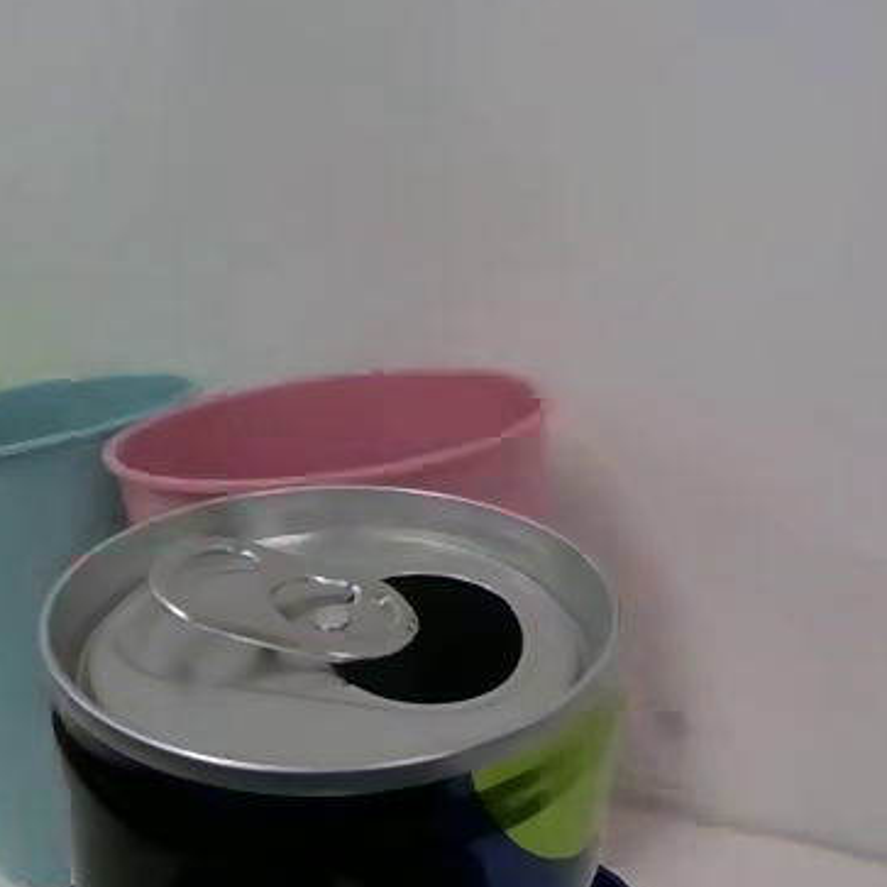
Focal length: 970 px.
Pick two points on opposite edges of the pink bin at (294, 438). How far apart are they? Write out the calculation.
Real size ~ 16.0 cm
Opposite edges: (106, 448), (543, 442)
Size in the image = sqrt((543 - 106)**2 + (448 - 442)**2) = 437 px
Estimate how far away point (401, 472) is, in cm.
28.6
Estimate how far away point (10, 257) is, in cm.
56.0
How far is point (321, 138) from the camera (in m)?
0.430
